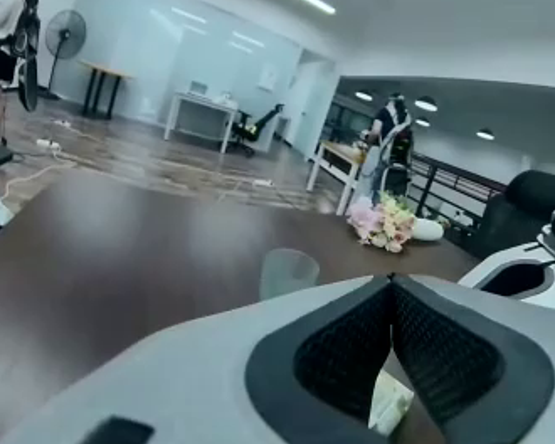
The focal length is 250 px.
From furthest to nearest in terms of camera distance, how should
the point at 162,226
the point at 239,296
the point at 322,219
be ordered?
the point at 322,219 → the point at 162,226 → the point at 239,296

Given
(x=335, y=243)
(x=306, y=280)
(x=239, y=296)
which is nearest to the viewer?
(x=306, y=280)

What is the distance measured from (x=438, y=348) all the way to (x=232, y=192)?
2942mm

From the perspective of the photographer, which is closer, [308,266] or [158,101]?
[308,266]

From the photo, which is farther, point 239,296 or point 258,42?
point 258,42

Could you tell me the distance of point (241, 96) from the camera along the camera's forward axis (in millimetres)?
4692

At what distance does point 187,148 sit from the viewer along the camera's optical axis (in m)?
3.974

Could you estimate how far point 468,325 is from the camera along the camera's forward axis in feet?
0.197

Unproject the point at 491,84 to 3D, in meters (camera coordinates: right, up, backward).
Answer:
(2.330, 1.475, -1.853)

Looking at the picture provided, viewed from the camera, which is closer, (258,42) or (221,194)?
(221,194)

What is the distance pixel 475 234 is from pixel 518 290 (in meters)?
0.979

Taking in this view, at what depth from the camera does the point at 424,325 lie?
0.081 meters

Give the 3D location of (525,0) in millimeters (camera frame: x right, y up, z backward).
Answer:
(2531, 2360, -1140)

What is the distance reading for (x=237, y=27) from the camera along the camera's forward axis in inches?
160.24

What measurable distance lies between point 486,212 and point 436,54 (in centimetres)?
305.1

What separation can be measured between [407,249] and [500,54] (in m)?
2.843

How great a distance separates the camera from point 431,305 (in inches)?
3.06

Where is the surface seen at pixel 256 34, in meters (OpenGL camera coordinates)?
(-0.662, 3.435, -4.177)

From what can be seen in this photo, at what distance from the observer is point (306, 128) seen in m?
5.577

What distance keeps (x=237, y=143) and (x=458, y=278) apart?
4.629 metres

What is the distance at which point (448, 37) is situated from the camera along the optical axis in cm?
224.9

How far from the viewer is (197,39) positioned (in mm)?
4051

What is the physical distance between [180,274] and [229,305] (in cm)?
9.6
